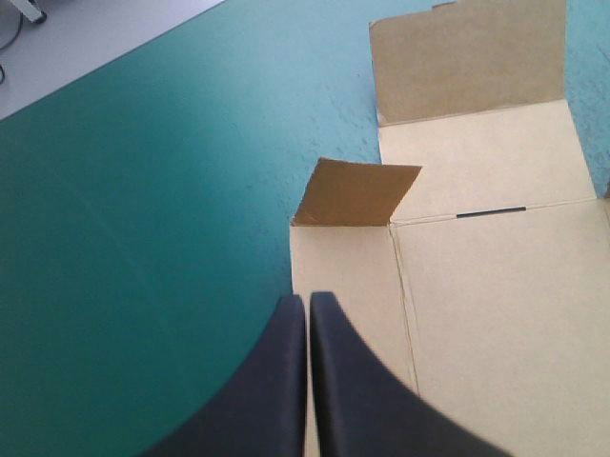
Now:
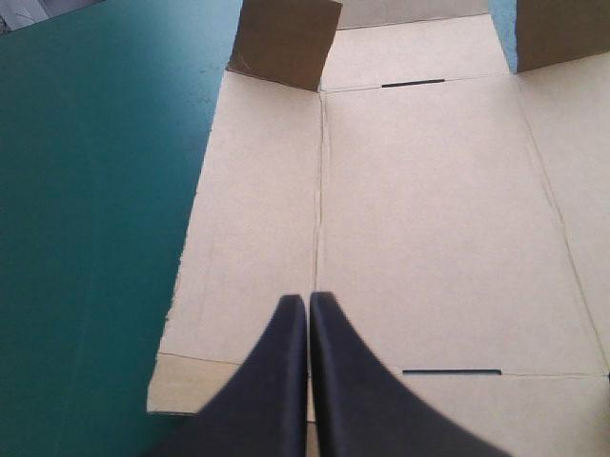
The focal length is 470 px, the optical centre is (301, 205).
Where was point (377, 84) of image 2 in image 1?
[451, 213]
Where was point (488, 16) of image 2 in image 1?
[564, 103]
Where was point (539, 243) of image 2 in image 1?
out of view
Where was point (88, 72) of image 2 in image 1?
[124, 192]
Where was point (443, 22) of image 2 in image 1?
[514, 116]
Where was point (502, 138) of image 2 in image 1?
[596, 295]
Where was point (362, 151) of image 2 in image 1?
[448, 311]
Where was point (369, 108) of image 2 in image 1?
[447, 248]
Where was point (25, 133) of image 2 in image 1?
[80, 284]
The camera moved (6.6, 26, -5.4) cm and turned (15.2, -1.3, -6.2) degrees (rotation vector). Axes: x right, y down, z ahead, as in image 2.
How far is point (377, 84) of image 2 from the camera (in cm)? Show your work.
Same point in image 1: (451, 213)
Lens distortion: small
Corrected for the turn = (451, 213) rotated by (-15.2, 1.3, 6.2) degrees = (461, 360)
Parallax in y = 360 − 84 = 276 px
Pixels from centre = 360 − 205 = 155 px
Depth = (focal length × move down − pixels from centre × move ahead) ÷ parallax = (470 × 26 − 155 × (-5.4)) ÷ 276 = (12220 − (-837)) ÷ 276 = 13057 ÷ 276 = 47.3 cm
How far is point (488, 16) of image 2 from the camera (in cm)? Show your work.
Same point in image 1: (564, 103)
Lens distortion: small
Corrected for the turn = (564, 103) rotated by (-15.2, 1.3, 6.2) degrees = (577, 258)
Parallax in y = 258 − 16 = 242 px
Pixels from centre = 258 − 205 = 53 px
Depth = (focal length × move down − pixels from centre × move ahead) ÷ parallax = (470 × 26 − 53 × (-5.4)) ÷ 242 = (12220 − (-286.2)) ÷ 242 = 12506.2 ÷ 242 = 51.7 cm
